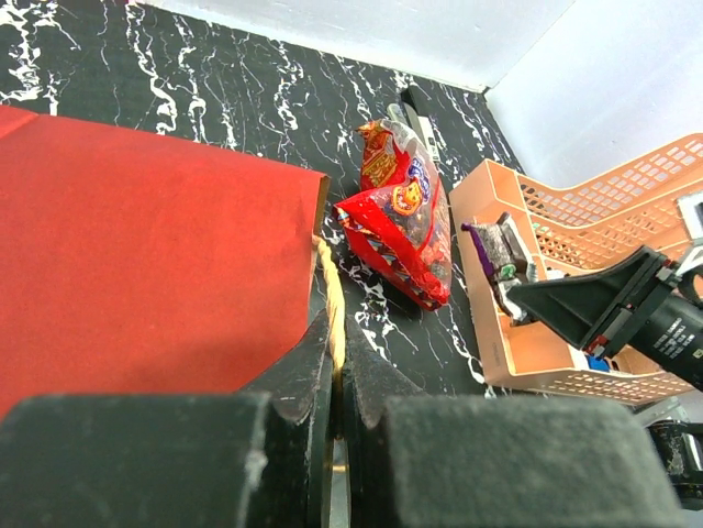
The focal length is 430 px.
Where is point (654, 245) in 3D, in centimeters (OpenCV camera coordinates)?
(50.8, -3.5, 69.6)

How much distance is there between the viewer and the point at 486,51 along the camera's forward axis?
908 mm

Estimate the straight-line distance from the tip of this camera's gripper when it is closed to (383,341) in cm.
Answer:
36.3

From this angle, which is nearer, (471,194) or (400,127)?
(400,127)

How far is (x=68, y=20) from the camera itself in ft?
1.669

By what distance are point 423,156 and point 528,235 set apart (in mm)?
218

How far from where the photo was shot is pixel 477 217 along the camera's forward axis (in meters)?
0.643

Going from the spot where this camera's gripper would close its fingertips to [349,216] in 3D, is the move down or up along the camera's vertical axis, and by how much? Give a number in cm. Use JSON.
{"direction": "up", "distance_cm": 7.3}

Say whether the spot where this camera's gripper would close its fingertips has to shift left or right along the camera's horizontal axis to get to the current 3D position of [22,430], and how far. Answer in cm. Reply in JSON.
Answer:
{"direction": "left", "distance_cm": 2.2}

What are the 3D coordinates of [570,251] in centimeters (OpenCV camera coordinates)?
(38.1, -2.6, 71.8)

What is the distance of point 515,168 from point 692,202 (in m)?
0.586

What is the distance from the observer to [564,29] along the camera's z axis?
34.27 inches

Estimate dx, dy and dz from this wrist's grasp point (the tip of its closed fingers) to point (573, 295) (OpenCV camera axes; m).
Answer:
(0.205, 0.006, 0.227)

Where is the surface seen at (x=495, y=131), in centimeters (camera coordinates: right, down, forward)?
(32.8, -29.1, 92.2)

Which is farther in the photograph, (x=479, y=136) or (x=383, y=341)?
(x=479, y=136)

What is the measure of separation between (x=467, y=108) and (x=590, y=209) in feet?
1.101

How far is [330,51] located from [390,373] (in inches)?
30.65

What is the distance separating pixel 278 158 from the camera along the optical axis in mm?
565

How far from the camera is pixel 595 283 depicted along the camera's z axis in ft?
1.194

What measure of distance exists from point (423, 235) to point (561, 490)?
18.55 inches

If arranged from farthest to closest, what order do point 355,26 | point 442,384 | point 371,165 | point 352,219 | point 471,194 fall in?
point 355,26 > point 471,194 > point 371,165 > point 442,384 > point 352,219

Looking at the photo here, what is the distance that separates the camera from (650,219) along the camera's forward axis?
2.165 ft

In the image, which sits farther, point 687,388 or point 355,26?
point 355,26

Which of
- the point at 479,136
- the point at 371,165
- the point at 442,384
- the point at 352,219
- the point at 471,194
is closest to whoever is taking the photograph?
the point at 352,219

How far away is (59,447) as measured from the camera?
0.031m

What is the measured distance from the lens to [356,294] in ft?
1.697

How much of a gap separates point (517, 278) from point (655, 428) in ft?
0.907
